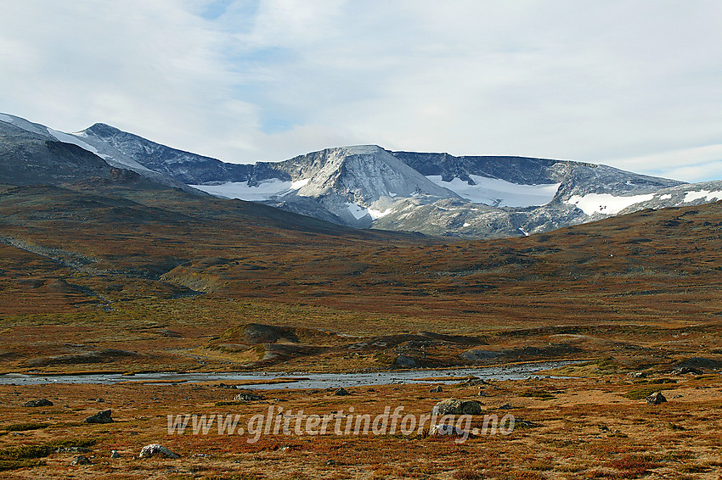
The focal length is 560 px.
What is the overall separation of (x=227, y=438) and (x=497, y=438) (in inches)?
650

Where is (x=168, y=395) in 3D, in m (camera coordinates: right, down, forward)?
(-21.52, 17.44, 62.44)

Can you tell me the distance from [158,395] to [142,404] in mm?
6181

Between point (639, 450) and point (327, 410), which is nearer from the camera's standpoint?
point (639, 450)

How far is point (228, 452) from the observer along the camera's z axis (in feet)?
98.1

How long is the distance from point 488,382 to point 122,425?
160 feet

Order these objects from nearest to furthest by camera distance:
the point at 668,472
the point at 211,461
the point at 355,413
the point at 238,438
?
the point at 668,472 < the point at 211,461 < the point at 238,438 < the point at 355,413

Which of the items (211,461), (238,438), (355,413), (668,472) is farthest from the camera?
(355,413)

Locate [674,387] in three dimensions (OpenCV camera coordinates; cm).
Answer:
(3279, 1540, 5831)

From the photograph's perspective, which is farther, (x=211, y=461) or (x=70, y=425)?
(x=70, y=425)

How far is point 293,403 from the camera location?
5506 cm

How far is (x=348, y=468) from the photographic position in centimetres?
2589

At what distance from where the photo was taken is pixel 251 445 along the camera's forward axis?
31703 millimetres

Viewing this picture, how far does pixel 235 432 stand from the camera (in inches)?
1467

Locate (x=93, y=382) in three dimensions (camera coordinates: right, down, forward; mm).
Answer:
(-36820, 19548, 76688)

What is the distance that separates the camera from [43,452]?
29.4 m

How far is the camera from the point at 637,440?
1219 inches

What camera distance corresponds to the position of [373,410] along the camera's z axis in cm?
4641

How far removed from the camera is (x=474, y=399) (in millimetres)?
54000

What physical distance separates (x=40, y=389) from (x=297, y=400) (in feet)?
101

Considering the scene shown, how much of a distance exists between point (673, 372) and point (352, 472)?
227ft

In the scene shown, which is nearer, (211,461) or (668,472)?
(668,472)

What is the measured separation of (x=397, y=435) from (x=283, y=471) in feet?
36.7
